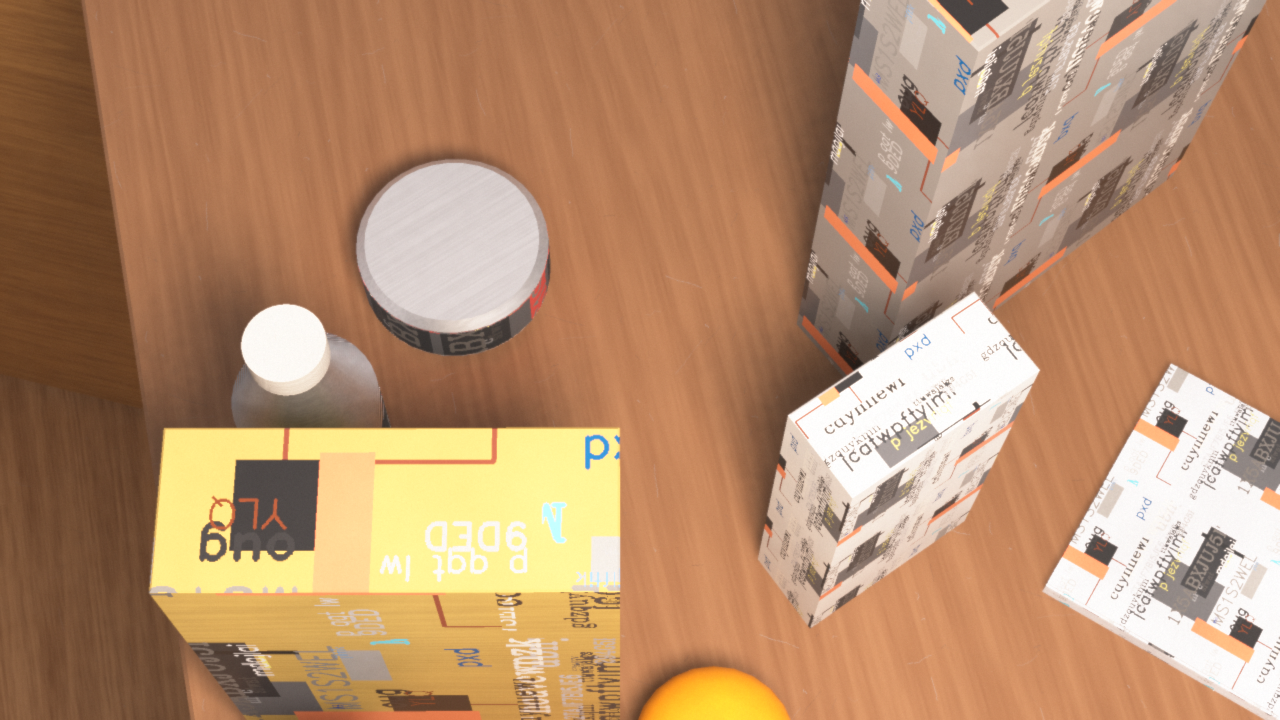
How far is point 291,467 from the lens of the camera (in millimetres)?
691

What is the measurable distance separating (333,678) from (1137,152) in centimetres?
40.1

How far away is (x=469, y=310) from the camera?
2.931 ft

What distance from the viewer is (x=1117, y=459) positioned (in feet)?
2.941

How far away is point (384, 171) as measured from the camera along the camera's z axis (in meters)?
0.958

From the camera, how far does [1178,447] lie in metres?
0.899

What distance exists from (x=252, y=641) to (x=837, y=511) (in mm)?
214

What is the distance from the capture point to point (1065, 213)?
0.877m

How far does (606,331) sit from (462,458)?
9.60 inches

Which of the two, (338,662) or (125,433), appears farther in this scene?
(125,433)

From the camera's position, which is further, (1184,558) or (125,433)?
(125,433)

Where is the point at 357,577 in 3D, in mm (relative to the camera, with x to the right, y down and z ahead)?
(-93, 72, 677)

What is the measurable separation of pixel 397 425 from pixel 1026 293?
291mm

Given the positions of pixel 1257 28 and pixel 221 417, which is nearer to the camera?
pixel 221 417

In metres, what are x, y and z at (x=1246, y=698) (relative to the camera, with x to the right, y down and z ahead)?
(0.253, 0.141, 0.858)

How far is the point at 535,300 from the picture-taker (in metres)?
0.914

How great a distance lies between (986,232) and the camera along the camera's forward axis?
813mm

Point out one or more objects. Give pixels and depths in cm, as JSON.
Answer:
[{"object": "can", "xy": [454, 257], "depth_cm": 90.3}]
